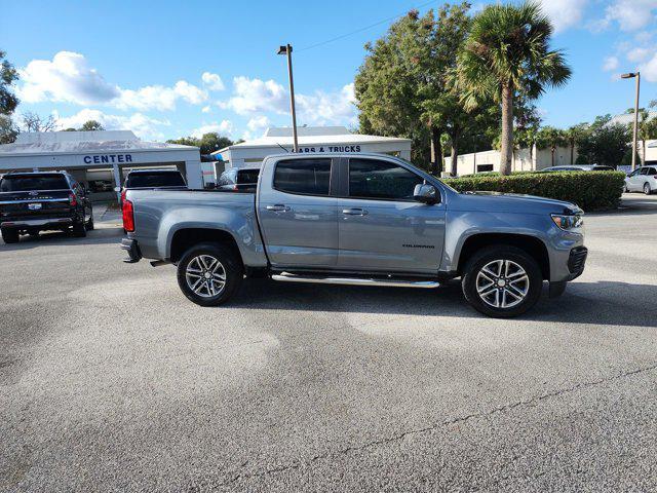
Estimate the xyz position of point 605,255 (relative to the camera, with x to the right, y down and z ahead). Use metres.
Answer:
(5.16, 0.16, 8.44)

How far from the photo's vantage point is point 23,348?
4379 mm

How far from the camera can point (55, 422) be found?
3078mm

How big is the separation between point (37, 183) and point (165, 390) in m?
11.1

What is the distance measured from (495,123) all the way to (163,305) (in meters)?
27.0

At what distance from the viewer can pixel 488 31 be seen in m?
15.7

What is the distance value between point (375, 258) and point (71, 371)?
3.19 meters

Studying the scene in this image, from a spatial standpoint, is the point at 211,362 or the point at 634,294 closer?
the point at 211,362

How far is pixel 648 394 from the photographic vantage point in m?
3.25

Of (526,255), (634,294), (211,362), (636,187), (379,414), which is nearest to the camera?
(379,414)

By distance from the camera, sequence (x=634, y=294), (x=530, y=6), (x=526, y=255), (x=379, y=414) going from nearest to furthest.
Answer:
(x=379, y=414), (x=526, y=255), (x=634, y=294), (x=530, y=6)

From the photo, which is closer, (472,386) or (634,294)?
(472,386)

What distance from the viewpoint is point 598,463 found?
2539mm

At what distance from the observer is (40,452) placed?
2760 mm

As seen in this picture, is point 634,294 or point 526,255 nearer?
point 526,255

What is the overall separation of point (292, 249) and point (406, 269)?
136 cm

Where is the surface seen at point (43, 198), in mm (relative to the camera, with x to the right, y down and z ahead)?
(-7230, -1211, 11484)

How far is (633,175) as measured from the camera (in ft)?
83.6

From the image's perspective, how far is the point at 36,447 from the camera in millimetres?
2812

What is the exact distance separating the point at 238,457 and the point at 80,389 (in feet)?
5.43

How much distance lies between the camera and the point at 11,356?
13.7 ft

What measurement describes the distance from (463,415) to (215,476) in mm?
1638

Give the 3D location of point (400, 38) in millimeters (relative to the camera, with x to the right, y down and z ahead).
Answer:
(4688, -13466, 29312)
